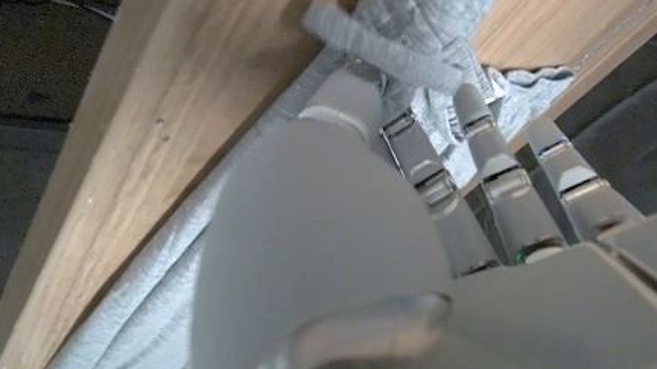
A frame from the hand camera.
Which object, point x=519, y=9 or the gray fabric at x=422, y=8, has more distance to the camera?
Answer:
point x=519, y=9
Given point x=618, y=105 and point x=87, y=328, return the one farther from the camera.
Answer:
point x=618, y=105
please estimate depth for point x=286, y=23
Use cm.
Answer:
12.3cm
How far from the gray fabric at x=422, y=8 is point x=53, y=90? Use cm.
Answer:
125.1cm
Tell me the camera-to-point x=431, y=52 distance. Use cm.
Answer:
11.8cm
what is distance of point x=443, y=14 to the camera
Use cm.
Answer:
11.0cm
